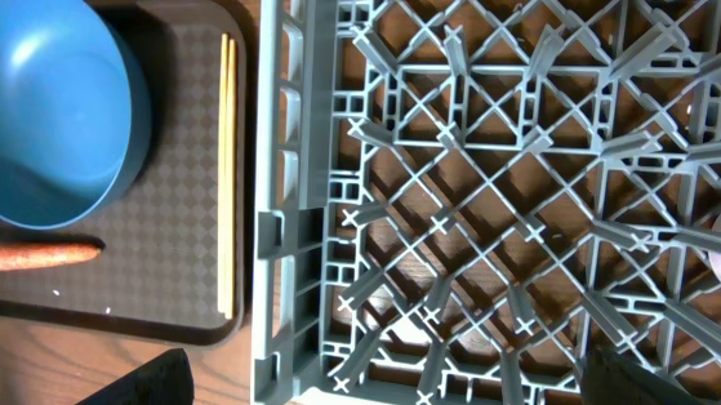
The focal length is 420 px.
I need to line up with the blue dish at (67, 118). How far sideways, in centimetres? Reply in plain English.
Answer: For the fingers to line up with the blue dish at (67, 118), the hand should shift 30.8 centimetres to the left.
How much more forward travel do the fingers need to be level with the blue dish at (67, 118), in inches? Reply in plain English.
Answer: For the fingertips to be even with the blue dish at (67, 118), the arm must advance 12.8 inches.
